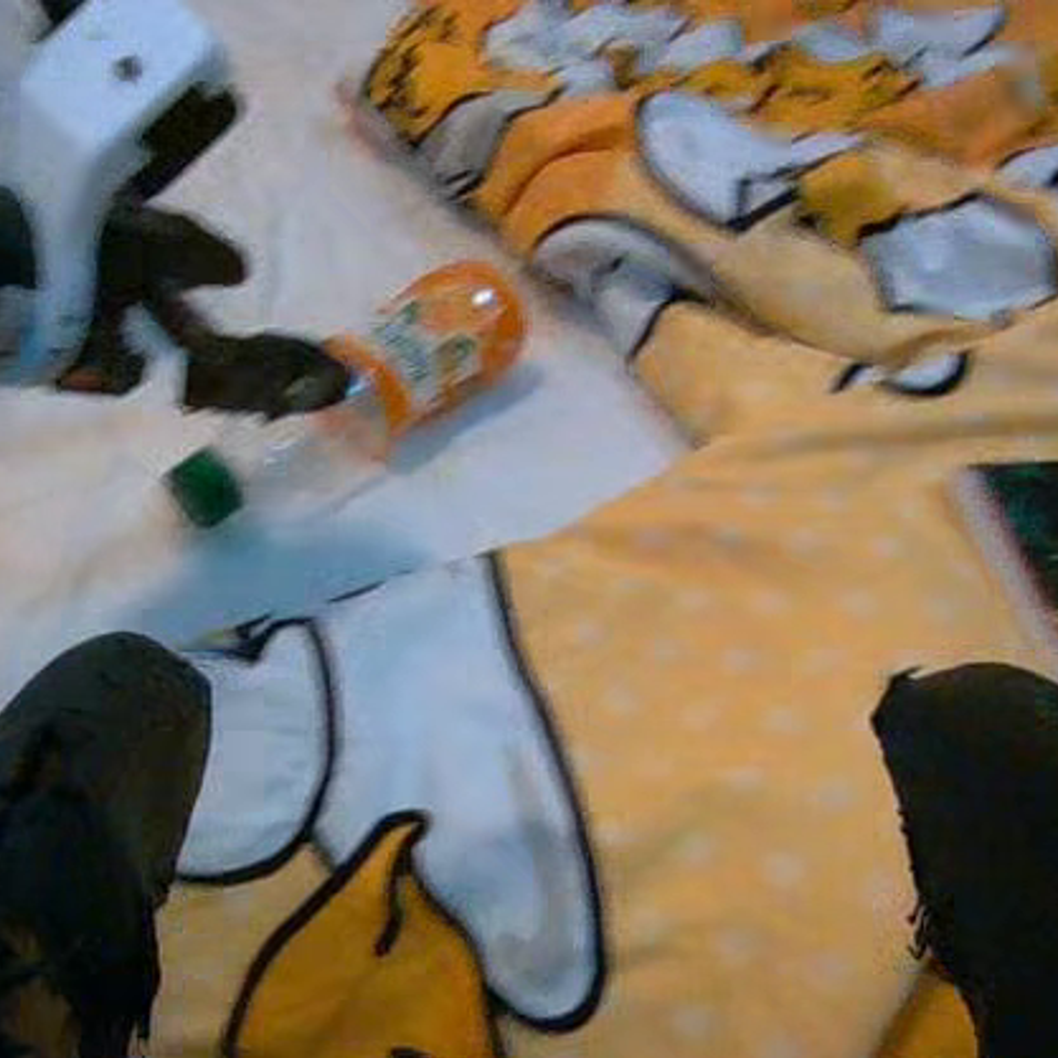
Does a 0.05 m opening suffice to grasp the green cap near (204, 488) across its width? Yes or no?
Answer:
Yes
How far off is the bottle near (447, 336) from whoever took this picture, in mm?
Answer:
444 mm
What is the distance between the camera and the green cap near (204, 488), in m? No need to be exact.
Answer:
0.41 m
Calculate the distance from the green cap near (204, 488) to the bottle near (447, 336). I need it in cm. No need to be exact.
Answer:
12 cm
